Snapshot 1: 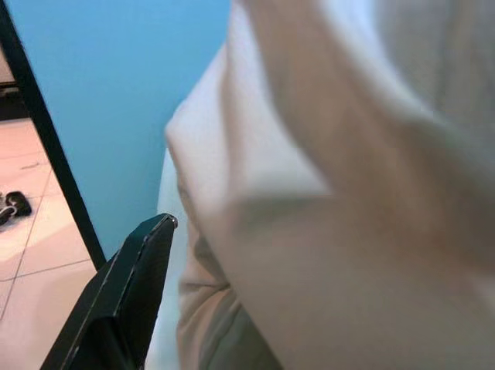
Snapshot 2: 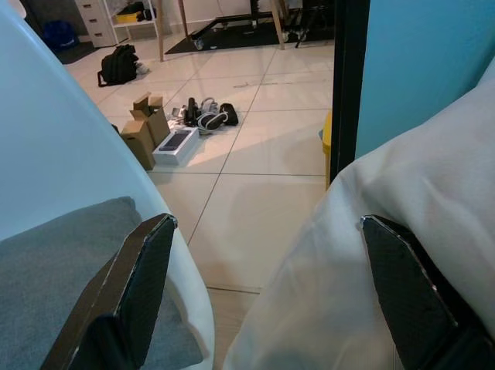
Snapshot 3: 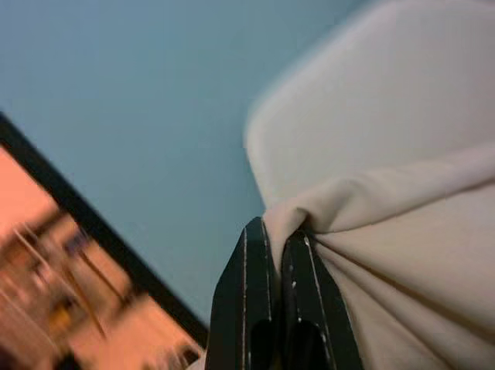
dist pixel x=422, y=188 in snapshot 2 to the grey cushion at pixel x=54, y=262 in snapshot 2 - 36.7cm
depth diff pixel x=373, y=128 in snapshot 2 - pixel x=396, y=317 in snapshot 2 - 36.2cm
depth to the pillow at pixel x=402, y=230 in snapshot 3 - 9.3cm
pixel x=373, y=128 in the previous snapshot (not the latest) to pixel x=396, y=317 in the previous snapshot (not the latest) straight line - 40.2cm
